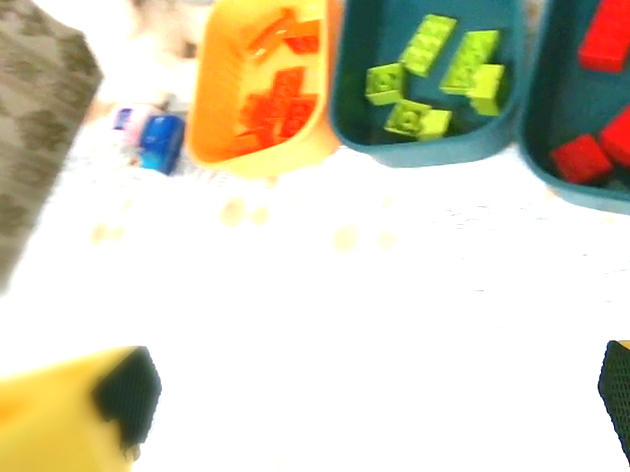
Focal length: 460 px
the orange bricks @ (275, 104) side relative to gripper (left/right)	left
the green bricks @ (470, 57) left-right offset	right 3.5 in
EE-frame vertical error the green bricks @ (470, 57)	up 0.3 in
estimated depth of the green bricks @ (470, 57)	16.4 in
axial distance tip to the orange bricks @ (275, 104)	16.7 in
